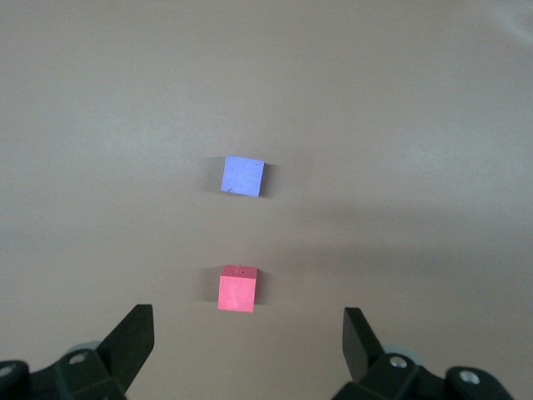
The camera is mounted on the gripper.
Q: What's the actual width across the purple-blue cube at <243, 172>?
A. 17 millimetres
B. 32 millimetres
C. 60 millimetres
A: C. 60 millimetres
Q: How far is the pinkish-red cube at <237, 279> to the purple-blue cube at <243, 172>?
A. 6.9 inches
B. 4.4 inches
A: A. 6.9 inches
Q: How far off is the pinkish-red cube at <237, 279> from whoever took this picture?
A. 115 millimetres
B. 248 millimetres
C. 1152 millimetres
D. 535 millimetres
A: D. 535 millimetres
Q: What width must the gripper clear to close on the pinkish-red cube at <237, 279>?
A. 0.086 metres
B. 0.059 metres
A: B. 0.059 metres
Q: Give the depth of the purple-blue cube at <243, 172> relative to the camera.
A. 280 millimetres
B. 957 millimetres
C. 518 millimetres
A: C. 518 millimetres
